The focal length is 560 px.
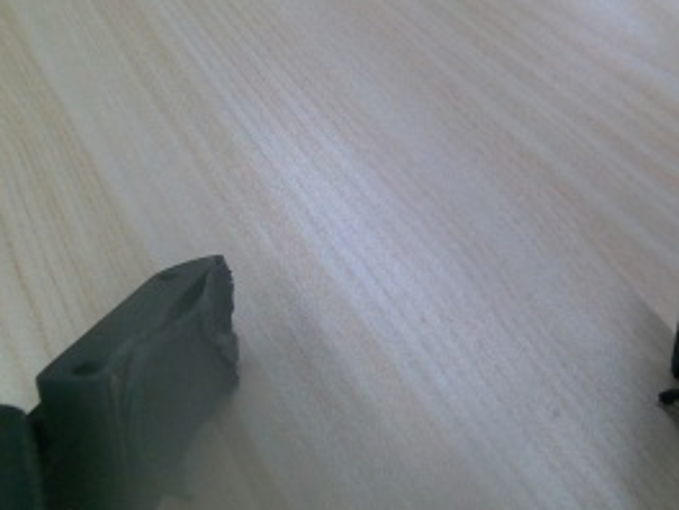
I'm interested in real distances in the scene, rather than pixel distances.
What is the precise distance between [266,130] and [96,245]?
44 millimetres

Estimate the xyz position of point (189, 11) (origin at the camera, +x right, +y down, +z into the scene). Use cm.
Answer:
(-4.0, -6.5, 15.4)

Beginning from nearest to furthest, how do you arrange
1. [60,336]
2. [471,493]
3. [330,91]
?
[471,493] < [60,336] < [330,91]

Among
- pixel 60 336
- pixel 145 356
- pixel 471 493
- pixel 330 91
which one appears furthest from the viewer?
pixel 330 91

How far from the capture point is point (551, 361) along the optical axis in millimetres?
100

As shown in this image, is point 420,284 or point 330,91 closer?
point 420,284

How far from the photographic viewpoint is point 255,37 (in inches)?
5.78

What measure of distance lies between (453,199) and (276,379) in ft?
0.170

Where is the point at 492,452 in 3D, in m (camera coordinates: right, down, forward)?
(0.026, 0.034, 0.094)

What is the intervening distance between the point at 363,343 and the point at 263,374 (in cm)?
1.9

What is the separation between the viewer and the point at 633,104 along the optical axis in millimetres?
126

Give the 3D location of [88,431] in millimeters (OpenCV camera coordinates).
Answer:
(-27, 19, 64)

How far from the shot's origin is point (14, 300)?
0.117 meters

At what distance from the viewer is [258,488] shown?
95mm

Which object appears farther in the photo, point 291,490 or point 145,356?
point 291,490

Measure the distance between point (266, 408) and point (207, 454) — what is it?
0.040 feet

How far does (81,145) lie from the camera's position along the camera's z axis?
5.30 inches

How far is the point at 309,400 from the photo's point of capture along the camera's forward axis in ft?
0.332

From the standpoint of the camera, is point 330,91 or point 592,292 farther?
point 330,91

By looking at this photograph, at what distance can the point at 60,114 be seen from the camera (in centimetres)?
14.0

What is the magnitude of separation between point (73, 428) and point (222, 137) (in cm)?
8.2

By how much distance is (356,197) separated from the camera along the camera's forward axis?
0.397 feet

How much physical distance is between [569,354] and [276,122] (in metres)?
0.082
